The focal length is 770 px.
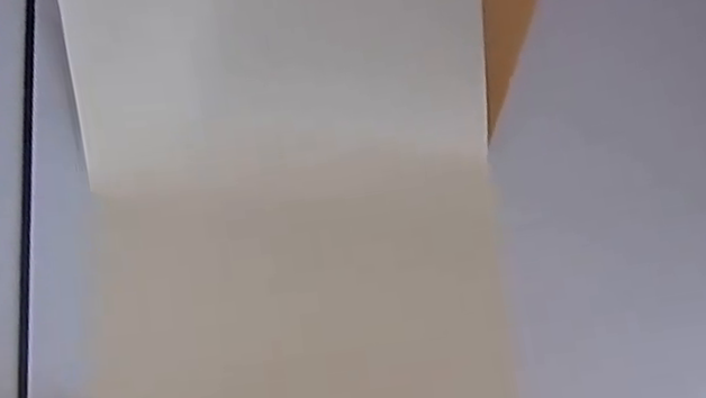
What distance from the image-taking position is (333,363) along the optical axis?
0.317 metres

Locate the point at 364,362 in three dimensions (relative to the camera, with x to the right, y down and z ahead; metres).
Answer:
(0.005, 0.067, 0.317)

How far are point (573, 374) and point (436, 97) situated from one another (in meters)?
0.123

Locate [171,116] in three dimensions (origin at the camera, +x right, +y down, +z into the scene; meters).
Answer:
(-0.073, -0.034, 0.314)

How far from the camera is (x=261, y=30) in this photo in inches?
12.01

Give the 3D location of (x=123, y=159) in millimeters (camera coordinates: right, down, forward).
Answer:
(-93, -16, 315)

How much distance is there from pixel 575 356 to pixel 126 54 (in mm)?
213

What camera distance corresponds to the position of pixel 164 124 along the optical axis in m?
0.314

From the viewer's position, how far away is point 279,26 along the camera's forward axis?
0.305 meters

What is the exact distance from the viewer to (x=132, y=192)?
319mm

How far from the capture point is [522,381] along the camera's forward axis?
0.306 m

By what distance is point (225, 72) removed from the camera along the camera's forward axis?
0.310 metres

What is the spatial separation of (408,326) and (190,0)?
6.15 inches

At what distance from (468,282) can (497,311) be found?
1.7cm

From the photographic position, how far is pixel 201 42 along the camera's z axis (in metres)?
0.305

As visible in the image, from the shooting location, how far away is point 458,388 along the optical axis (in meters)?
0.308
